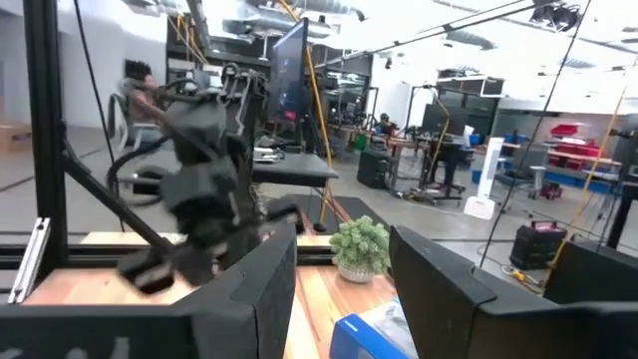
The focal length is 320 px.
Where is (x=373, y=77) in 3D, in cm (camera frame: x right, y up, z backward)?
(93.6, 171.2, -529.7)

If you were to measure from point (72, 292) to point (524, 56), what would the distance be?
6044 mm

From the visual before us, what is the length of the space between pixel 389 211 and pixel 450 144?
1.275m

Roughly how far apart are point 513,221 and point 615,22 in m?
2.820

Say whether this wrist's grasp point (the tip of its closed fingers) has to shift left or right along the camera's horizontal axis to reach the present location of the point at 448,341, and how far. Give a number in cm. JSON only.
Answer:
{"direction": "right", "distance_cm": 1.9}

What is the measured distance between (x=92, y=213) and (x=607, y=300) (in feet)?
12.353

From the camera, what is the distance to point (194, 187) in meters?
0.291

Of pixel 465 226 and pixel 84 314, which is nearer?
pixel 84 314

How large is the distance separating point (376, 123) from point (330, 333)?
4.971 metres

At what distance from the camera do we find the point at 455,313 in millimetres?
68

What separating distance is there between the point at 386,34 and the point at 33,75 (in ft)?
15.239

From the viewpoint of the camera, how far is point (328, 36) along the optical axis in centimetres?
490.8

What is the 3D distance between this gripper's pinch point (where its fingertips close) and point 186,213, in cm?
23.8

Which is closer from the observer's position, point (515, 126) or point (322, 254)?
point (322, 254)

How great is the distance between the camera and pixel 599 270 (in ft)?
5.803

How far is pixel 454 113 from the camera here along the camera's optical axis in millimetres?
4263

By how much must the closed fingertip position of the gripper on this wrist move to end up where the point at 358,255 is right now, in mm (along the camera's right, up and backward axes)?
(77, -136, -566)

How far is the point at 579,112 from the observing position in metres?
4.785

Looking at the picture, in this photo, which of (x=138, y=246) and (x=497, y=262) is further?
(x=497, y=262)

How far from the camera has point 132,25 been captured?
4390 mm

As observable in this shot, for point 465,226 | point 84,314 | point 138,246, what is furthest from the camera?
point 465,226

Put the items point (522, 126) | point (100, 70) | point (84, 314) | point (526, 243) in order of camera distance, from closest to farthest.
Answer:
point (84, 314), point (526, 243), point (100, 70), point (522, 126)

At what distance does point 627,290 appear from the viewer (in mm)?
1639

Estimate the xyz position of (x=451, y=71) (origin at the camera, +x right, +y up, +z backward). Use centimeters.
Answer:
(217.6, 178.0, -518.7)

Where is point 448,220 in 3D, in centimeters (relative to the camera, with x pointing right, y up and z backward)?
(156.5, -46.6, -382.6)

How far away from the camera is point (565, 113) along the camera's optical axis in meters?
4.920

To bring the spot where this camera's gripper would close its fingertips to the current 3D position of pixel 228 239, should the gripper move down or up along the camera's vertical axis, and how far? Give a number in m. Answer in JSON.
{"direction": "down", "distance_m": 0.037}
